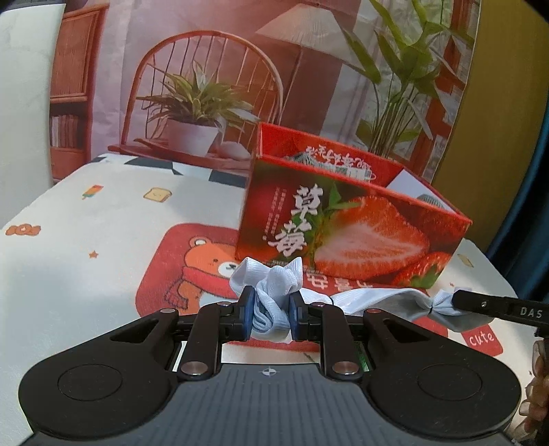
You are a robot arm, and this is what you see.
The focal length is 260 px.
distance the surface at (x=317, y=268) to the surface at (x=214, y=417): 9.9 inches.
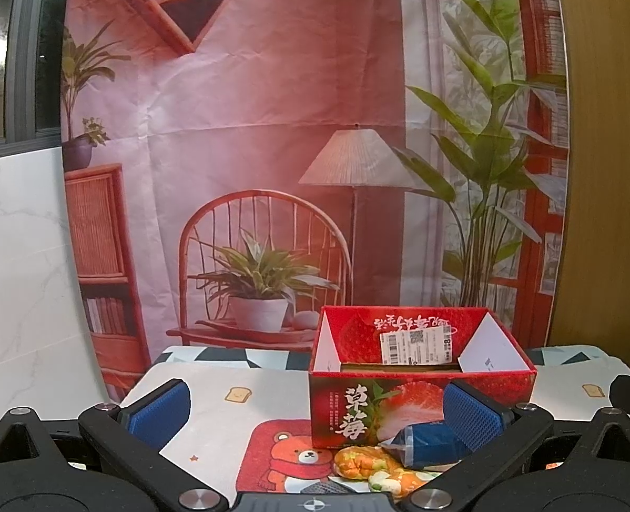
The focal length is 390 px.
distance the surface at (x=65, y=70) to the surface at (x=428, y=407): 44.6 inches.
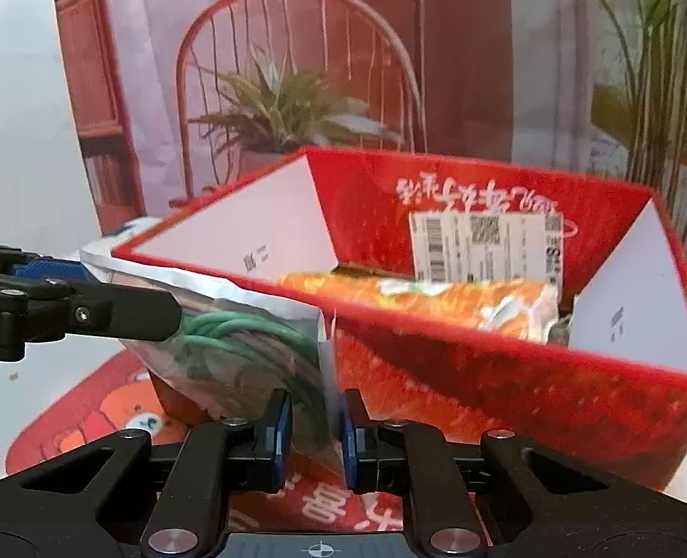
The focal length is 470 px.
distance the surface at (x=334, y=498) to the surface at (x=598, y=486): 8.2 inches.
